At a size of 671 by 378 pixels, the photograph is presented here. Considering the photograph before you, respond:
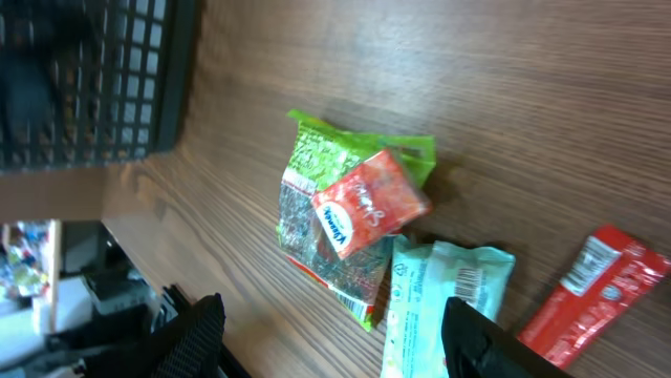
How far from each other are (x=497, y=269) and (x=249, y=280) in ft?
1.000

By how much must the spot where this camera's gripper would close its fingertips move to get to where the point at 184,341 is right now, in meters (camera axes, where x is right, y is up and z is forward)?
(-0.031, 0.003, -0.024)

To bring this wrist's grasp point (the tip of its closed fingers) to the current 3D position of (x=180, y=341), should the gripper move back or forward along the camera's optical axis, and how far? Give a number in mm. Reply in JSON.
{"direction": "back", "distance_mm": 26}

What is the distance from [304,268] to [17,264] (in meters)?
2.221

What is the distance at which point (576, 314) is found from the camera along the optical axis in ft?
0.640

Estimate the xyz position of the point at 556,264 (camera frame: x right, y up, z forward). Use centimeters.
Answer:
(14.0, -4.7, 21.0)

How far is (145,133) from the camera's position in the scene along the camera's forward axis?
1.643ft

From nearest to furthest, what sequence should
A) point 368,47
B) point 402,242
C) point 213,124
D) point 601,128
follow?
point 601,128 → point 402,242 → point 368,47 → point 213,124

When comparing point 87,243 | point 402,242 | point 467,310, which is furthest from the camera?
point 87,243

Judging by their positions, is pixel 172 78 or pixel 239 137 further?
pixel 172 78

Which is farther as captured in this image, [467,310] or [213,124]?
[213,124]

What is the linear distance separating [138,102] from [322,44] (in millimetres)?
299

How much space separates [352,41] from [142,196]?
1.766 feet

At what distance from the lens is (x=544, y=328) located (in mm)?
206

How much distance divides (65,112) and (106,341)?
2.548 m

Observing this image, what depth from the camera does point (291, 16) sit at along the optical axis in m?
0.358

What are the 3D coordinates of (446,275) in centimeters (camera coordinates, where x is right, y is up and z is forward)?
(7.7, -5.9, 23.0)

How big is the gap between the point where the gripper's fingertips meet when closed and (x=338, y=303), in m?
0.249

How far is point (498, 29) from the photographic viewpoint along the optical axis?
0.227m

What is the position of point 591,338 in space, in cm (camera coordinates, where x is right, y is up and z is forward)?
(14.9, -8.6, 19.2)

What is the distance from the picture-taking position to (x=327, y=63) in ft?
1.073

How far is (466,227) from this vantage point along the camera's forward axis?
0.808 ft

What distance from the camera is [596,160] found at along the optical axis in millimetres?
195

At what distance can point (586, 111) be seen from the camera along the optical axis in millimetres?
197

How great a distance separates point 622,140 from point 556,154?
1.25 inches

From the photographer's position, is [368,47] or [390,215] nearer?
[390,215]

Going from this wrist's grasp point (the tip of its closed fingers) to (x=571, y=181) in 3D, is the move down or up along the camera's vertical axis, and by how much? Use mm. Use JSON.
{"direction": "up", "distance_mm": 39}
